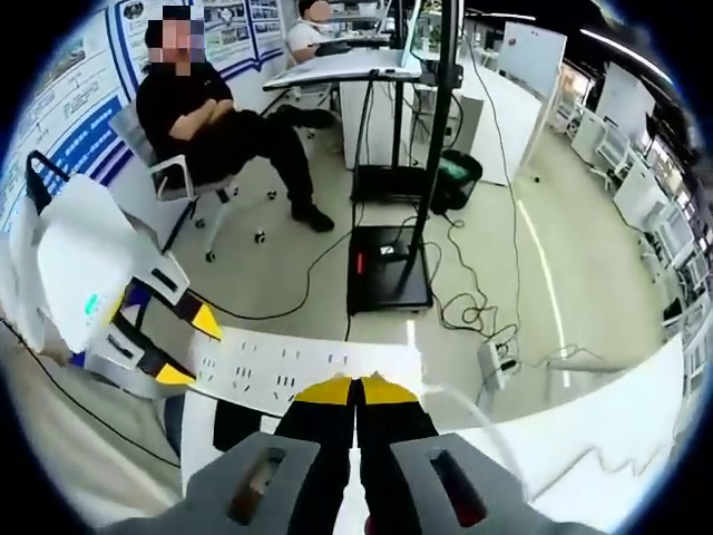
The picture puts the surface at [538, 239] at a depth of 1.16 m.
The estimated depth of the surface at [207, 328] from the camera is 0.17 m.
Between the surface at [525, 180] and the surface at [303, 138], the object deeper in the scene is the surface at [303, 138].
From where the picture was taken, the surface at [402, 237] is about 1.09 m away.
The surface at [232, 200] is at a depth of 1.43 m.
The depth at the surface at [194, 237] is 1.28 m.
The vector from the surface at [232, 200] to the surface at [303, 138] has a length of 0.88 m.
